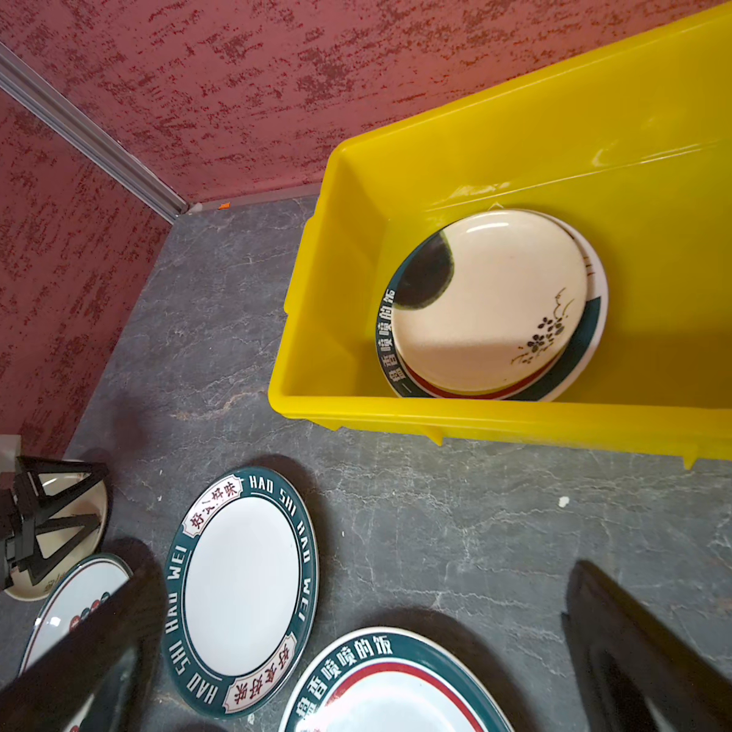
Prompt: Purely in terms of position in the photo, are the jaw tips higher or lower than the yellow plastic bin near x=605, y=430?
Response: The jaw tips are lower in the photo.

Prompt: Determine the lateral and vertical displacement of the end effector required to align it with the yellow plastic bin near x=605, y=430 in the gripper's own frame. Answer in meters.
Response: Move the gripper 0.113 m to the right and 0.025 m down.

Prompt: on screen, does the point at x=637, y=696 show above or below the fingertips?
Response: The point at x=637, y=696 appears below the fingertips in the image.

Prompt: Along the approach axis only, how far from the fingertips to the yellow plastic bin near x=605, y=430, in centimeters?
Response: That'd be 9.5 cm.

